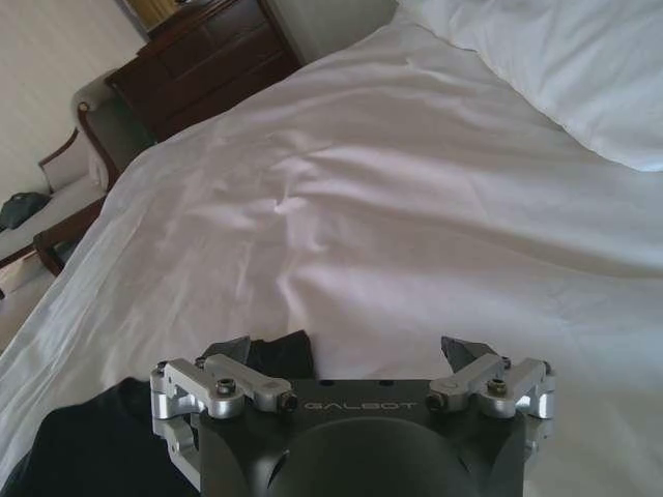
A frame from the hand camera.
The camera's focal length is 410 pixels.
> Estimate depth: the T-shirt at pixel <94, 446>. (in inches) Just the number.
16.9
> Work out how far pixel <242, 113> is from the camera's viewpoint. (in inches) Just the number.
45.4
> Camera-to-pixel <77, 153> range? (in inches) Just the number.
126.4
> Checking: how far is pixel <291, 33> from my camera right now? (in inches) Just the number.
113.7
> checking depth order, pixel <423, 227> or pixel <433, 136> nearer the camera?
pixel <423, 227>
